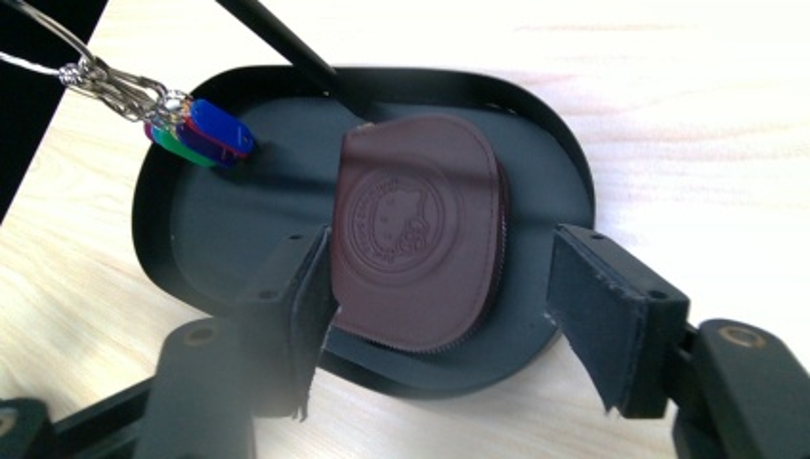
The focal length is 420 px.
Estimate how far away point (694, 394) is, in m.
0.065
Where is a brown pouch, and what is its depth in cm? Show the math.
Pixel: (421, 196)
Endpoints: (411, 351), (426, 116)
Apparent size = √((426 - 411)² + (351 - 116)²) = 235 px
Real size ≈ 10.6 cm
Distance from the camera = focal length × real size / apparent size = 420 × 10.6 / 235 = 18.9 cm
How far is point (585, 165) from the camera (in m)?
0.170
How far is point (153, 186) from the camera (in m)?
0.300
